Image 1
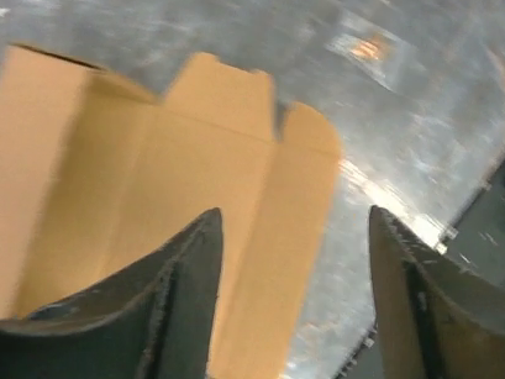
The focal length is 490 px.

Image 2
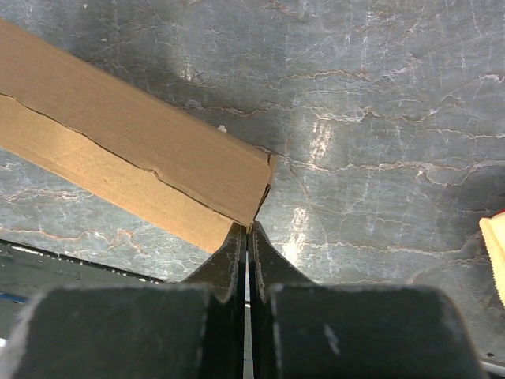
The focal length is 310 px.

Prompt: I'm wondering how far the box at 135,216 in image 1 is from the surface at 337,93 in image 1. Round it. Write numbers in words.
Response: seventeen centimetres

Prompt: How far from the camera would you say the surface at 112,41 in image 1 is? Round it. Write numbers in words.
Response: thirty-five centimetres

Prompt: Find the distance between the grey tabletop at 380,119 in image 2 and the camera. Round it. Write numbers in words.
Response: twenty-three centimetres

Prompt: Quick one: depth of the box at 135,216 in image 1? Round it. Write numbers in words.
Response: thirty-five centimetres

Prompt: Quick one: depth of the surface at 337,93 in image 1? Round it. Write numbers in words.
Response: thirty-six centimetres

